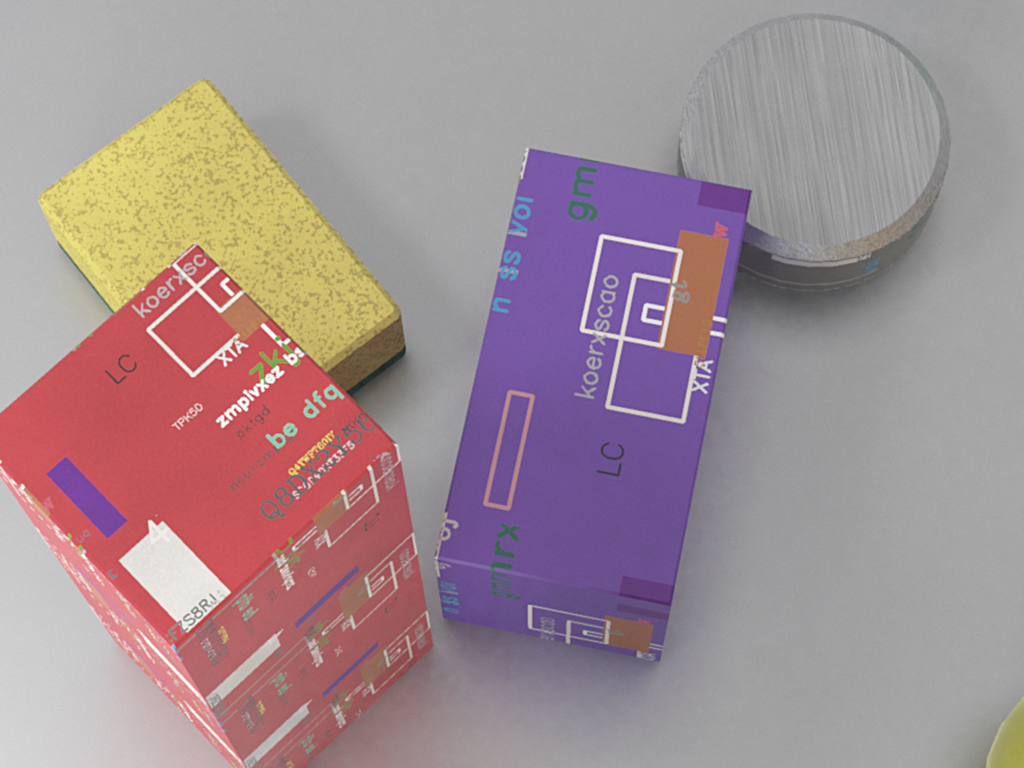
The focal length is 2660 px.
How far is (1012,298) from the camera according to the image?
85.4 cm

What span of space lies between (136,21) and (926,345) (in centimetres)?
28.2

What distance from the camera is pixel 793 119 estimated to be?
83.7 cm

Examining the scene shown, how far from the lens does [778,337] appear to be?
85.1 cm

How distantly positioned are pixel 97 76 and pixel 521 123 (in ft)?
0.465

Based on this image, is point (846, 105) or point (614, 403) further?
point (846, 105)

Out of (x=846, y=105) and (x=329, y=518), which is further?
(x=846, y=105)

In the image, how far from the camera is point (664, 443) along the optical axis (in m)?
0.762

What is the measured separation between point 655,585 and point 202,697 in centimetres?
15.1

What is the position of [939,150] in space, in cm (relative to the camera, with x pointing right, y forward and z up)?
(13.4, 83.3, 7.3)

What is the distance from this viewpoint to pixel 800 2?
888mm

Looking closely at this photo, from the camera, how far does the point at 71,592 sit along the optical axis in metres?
0.827

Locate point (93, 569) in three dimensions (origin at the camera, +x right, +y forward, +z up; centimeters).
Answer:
(-9.8, 62.3, -4.3)

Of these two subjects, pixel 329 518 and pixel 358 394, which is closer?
pixel 329 518

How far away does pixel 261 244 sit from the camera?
2.694 ft

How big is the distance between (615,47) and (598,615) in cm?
20.9

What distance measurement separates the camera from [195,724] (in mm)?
800

